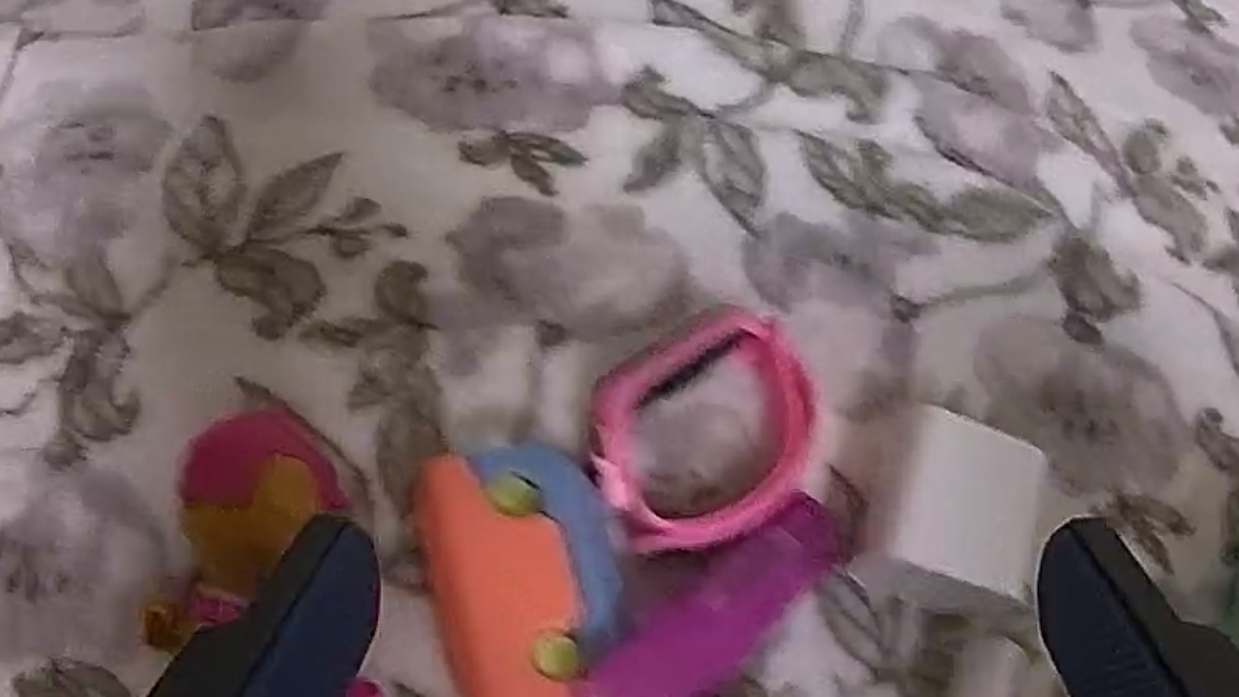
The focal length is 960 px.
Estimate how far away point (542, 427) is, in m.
0.240
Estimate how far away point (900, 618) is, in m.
0.230
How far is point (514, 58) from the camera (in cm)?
29.4
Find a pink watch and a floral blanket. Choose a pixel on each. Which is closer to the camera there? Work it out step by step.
Pink watch: pixel (692, 352), depth ≈ 23.8 cm
Floral blanket: pixel (207, 13), depth ≈ 28.8 cm
Depths: 23.8 < 28.8
Answer: pink watch
